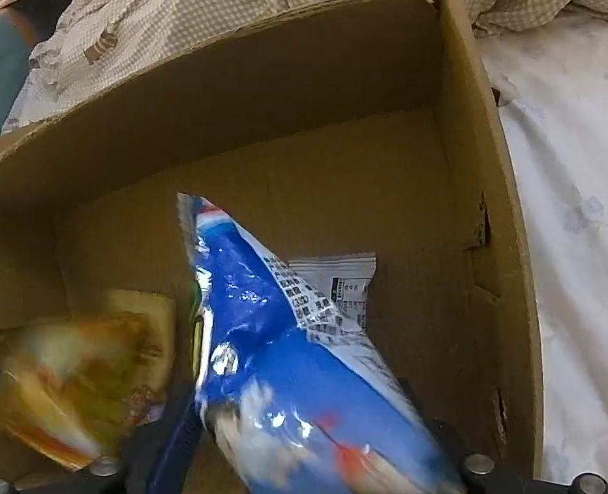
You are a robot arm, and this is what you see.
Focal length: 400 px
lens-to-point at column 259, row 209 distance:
22cm
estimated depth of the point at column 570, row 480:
14cm
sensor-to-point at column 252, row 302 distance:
10cm
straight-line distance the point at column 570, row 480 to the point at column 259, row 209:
22cm
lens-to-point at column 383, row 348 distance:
20cm
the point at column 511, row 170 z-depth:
10cm
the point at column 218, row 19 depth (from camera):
38cm
